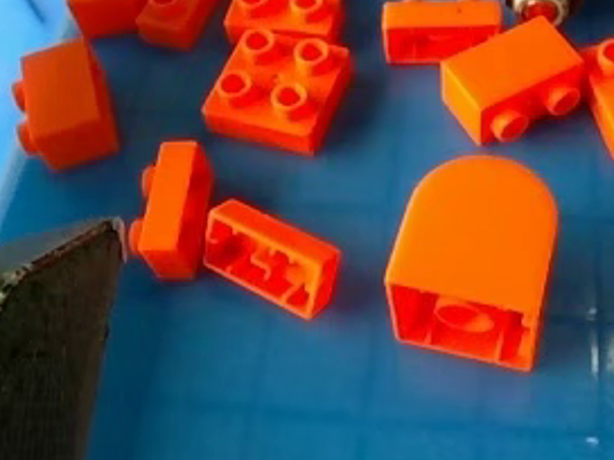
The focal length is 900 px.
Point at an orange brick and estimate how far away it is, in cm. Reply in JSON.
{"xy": [276, 93], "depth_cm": 22.3}
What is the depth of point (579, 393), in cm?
18.7
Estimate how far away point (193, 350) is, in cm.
20.2
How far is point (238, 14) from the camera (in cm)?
24.3
